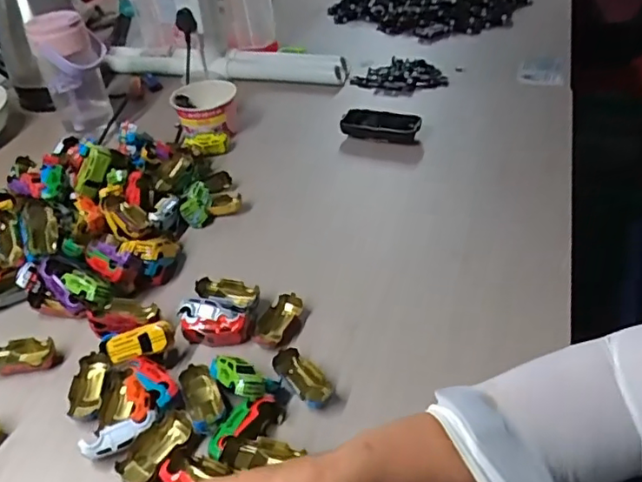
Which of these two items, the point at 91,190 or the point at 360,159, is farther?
the point at 360,159

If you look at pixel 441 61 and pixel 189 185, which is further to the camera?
pixel 441 61

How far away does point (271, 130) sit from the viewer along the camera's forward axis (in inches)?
32.71

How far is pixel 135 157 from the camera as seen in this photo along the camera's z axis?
0.78 m

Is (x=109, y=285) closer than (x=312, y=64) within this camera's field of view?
Yes

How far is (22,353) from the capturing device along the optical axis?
54.0 centimetres

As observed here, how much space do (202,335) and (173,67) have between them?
0.64 m

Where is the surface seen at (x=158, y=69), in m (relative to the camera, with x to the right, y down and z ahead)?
(-0.298, -0.315, 1.026)

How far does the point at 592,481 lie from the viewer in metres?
0.38

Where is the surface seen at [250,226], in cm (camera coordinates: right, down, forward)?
(-9.1, -1.9, 72.7)

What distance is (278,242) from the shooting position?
74.7 cm

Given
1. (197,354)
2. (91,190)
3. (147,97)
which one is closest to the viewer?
(197,354)

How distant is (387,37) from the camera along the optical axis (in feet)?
3.11

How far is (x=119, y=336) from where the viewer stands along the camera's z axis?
514 mm

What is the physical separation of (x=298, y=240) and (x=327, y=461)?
1.469 feet

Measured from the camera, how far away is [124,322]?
532 mm

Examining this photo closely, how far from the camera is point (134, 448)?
0.45m

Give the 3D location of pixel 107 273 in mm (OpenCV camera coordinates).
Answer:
(-221, 34, 576)

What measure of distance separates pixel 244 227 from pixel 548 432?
45.1cm

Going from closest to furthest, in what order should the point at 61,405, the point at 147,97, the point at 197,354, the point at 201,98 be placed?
the point at 61,405 → the point at 197,354 → the point at 201,98 → the point at 147,97

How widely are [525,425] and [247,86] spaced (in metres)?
0.72

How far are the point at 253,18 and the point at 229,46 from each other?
0.232 feet

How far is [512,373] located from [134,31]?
1.21m
